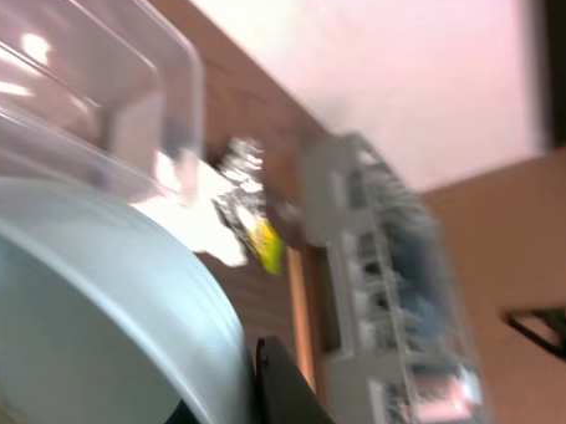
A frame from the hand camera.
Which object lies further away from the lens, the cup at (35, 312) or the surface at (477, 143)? The surface at (477, 143) is deeper.
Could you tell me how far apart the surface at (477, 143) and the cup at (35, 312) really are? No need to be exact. roughly 102 cm
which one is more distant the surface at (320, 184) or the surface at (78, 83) I'd go with the surface at (320, 184).
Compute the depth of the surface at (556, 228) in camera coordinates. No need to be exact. The depth is 100 cm.
